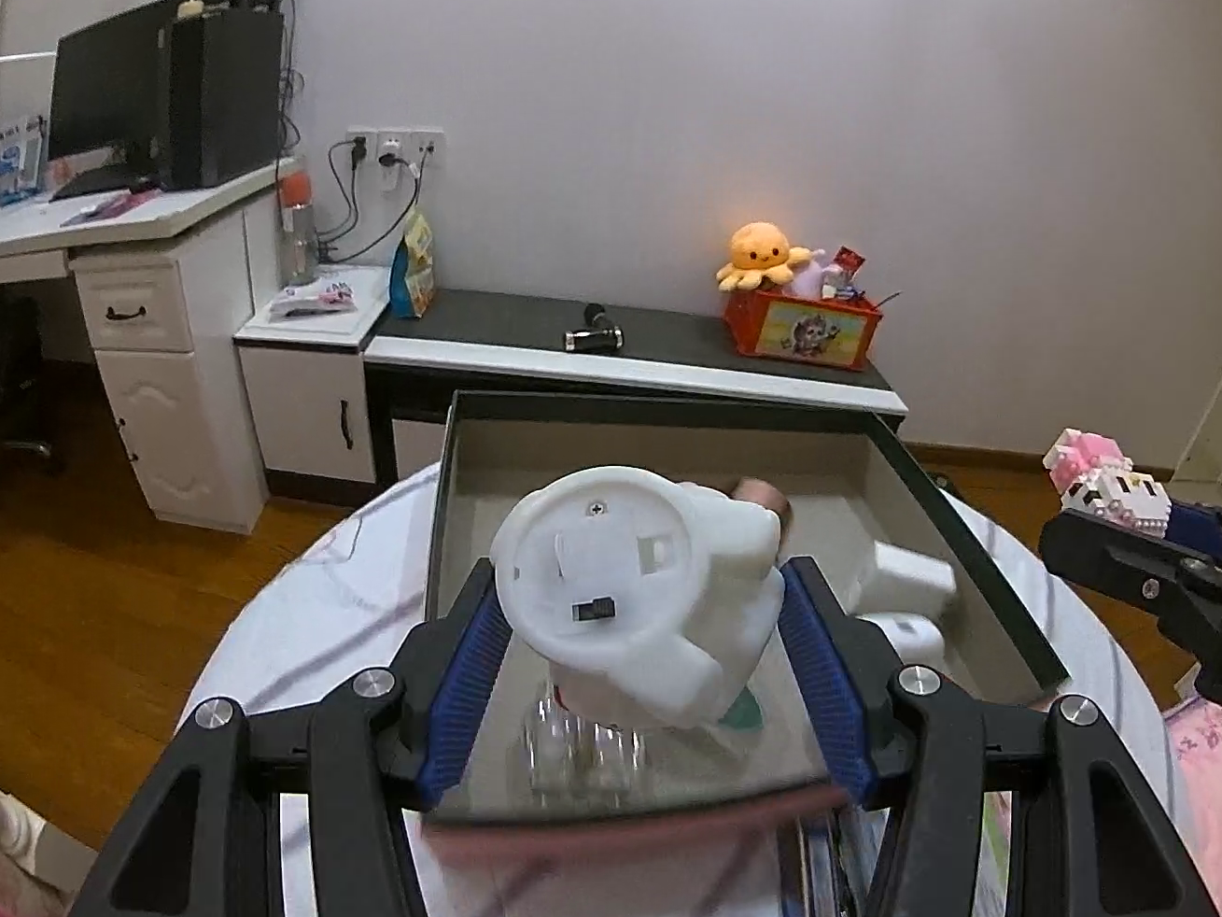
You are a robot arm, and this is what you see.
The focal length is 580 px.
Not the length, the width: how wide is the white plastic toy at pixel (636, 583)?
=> 55 mm
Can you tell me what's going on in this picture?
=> A black and blue gripper holds a white object with a small switch over an open box on a round table, with a desk and low cabinets along the wall behind.
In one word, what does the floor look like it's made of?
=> Wood
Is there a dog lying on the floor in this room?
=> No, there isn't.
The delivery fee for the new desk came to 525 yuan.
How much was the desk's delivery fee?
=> 525 yuan
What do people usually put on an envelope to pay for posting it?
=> A postage stamp
